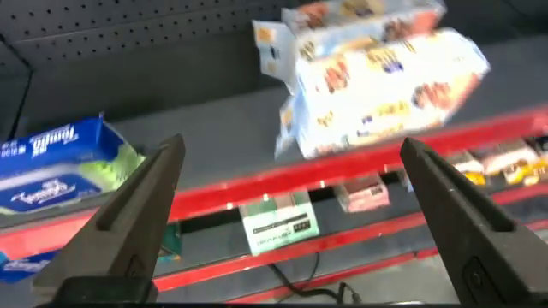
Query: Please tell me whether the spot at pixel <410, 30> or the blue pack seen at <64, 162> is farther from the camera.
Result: spot at pixel <410, 30>
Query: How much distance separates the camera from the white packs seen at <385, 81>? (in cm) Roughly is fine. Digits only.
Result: 30
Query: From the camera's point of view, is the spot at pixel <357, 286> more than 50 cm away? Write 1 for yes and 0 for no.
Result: 1
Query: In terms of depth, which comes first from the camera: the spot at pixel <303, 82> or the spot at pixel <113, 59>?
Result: spot at pixel <303, 82>
